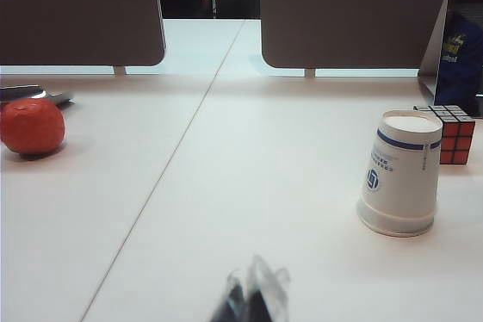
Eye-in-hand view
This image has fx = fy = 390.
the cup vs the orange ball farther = the orange ball
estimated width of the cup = 6.1cm
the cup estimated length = 12.0cm
